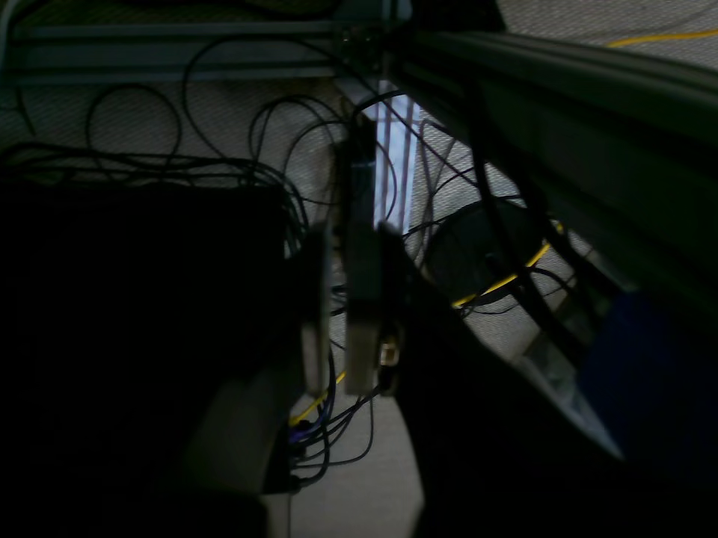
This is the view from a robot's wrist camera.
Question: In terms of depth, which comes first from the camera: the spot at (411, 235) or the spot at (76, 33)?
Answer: the spot at (76, 33)

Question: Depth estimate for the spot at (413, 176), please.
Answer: about 24.8 inches

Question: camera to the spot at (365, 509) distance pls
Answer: about 40.2 inches

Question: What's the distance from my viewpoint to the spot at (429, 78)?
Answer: about 12.6 inches

